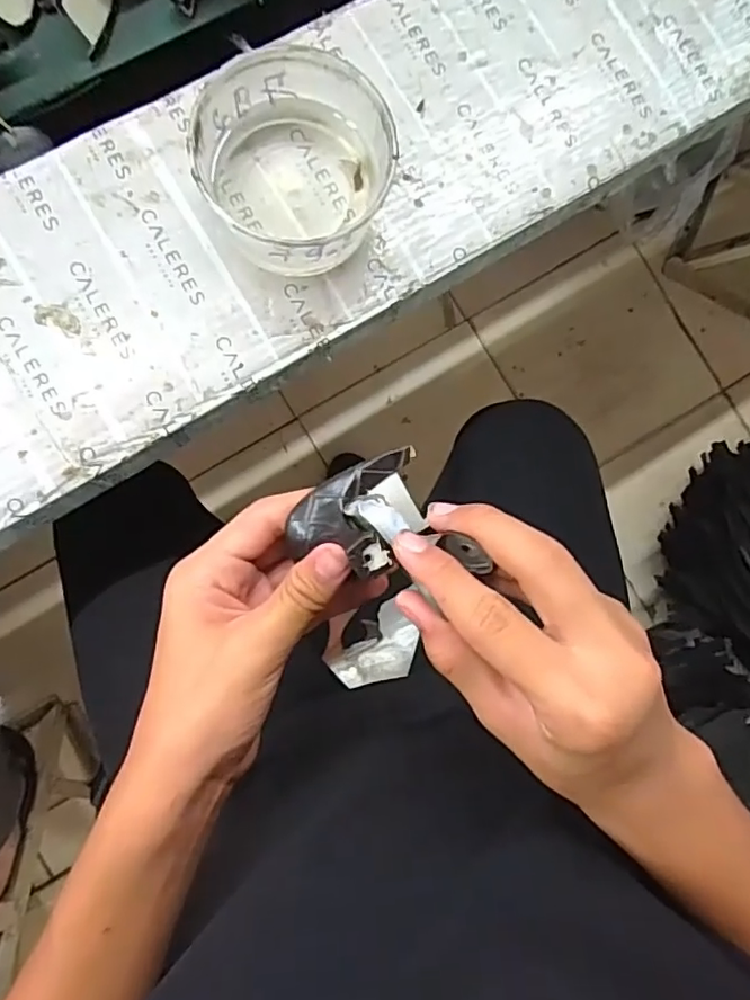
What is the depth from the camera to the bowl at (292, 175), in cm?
40.1
